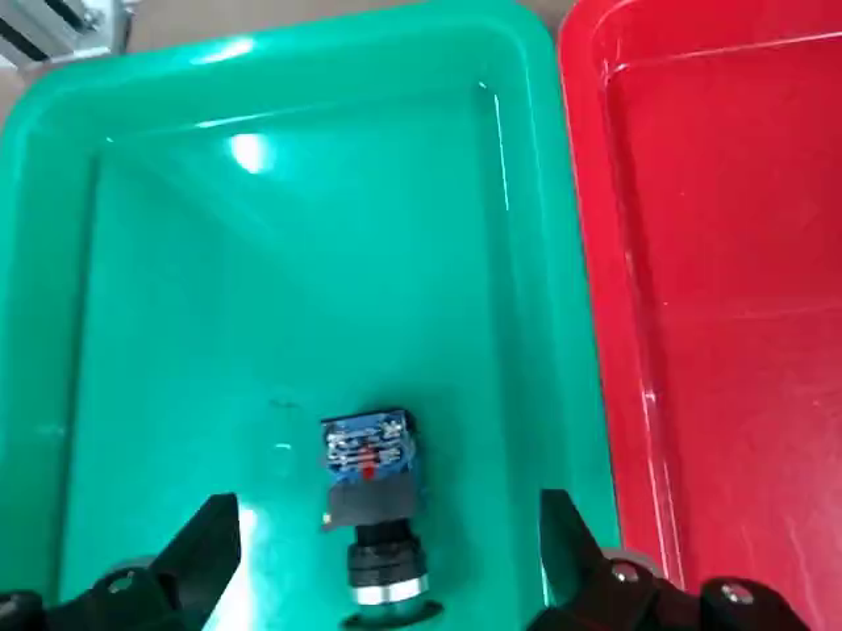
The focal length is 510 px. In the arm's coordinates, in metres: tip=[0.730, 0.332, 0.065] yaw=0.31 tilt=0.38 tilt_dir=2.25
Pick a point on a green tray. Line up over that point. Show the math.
Green tray: at (270, 233)
Going straight down, the gripper lands at: (411, 487)
Gap right in the picture ≈ -0.073 m
Gap up in the picture ≈ 0.115 m
Picture right, in the arm's axes = (cos(yaw), sin(yaw)) = (cos(0.31), sin(0.31)) = (0.952, 0.305)
Picture up, in the arm's axes = (-sin(yaw), cos(yaw)) = (-0.305, 0.952)
Move = gap right × picture right + gap up × picture up = -0.073 × (0.952, 0.305) + 0.115 × (-0.305, 0.952) = (-0.105, 0.087) m
Goal = tip + move = (0.730, 0.332) + (-0.105, 0.087) = (0.625, 0.419) m
Length of the move = √((-0.105)² + 0.087²) = 0.136 m
Lined up to begin with (within 0.02 m)? 0.136 ≥ 0.02, so no
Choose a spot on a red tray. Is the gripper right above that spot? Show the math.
Red tray: at (705, 101)
Going straight down, the gripper lands at: (411, 487)
Gap right in the picture ≈ 0.131 m
Gap up in the picture ≈ 0.162 m
Picture right, in the arm's axes = (cos(yaw), sin(yaw)) = (cos(0.31), sin(0.31)) = (0.952, 0.305)
Picture up, in the arm's axes = (-sin(yaw), cos(yaw)) = (-0.305, 0.952)
Move = gap right × picture right + gap up × picture up = 0.131 × (0.952, 0.305) + 0.162 × (-0.305, 0.952) = (0.075, 0.194) m
Goal = tip + move = (0.730, 0.332) + (0.075, 0.194) = (0.805, 0.526) m
Length of the move = √(0.075² + 0.194²) = 0.208 m
Lined up (within 0.02 m)? 0.208 ≥ 0.02, so no
